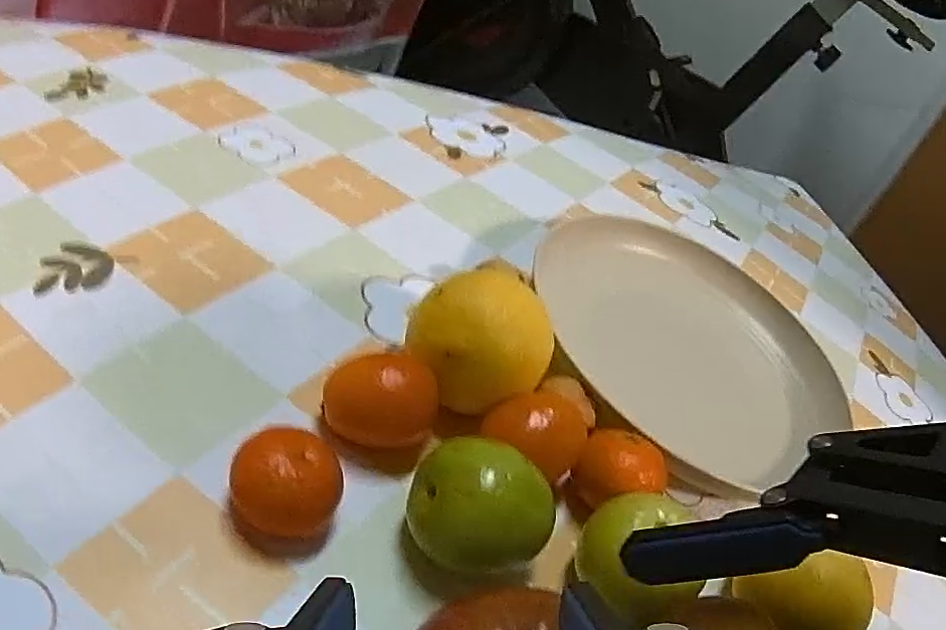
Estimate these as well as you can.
> For someone standing in front of the camera and facing it, is the plate seen at x=667, y=328 to their left or right?
(a) left (b) right
(a) left
> If the plate seen at x=667, y=328 must leave the photo by the nearest side, which way does it travel, right or left?
(a) right (b) left
(a) right
